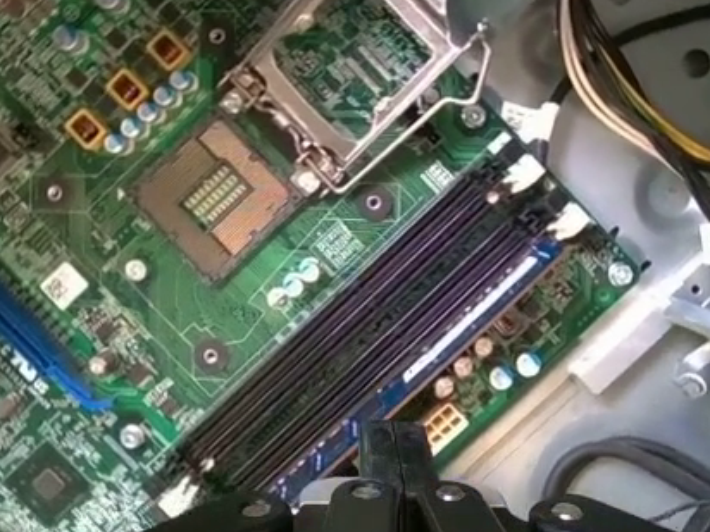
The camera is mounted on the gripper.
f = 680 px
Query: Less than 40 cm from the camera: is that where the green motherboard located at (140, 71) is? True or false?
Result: true
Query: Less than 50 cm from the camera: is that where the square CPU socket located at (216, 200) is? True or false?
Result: true
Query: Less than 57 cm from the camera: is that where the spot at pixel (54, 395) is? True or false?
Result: true
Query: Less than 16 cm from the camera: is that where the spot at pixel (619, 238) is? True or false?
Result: false
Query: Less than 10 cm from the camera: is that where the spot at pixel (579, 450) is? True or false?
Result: false
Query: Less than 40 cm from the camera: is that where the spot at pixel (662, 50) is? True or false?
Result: true
